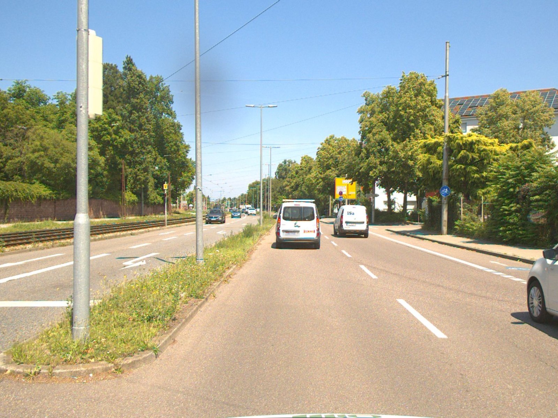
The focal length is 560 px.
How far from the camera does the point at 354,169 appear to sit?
2411 inches

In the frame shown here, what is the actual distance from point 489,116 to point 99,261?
55489 mm

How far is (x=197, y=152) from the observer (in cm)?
1351

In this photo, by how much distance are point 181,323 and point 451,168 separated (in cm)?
2792

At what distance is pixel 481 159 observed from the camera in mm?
34562

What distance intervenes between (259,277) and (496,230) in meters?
16.1

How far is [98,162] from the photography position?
67.0 meters

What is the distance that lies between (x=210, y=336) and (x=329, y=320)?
1853mm

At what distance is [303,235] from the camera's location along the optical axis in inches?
833

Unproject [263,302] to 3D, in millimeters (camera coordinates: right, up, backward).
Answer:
(-258, -1481, -9363)

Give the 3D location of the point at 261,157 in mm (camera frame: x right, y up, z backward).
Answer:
(-1325, 3614, -41699)

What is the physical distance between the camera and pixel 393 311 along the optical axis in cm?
868

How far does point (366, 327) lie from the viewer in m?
7.44

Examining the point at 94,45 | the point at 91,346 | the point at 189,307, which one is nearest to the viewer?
the point at 91,346

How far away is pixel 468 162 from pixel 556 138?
164 ft

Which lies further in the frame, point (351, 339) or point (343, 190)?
point (343, 190)

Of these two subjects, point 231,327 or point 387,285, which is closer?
point 231,327

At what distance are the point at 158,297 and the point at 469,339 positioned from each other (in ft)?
14.0

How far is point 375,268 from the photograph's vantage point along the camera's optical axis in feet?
48.7

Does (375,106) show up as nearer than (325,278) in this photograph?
No

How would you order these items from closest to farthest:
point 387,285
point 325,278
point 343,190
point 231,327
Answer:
point 231,327
point 387,285
point 325,278
point 343,190

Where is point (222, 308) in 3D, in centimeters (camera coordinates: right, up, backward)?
(-88, -148, -886)

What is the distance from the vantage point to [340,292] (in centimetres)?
1052
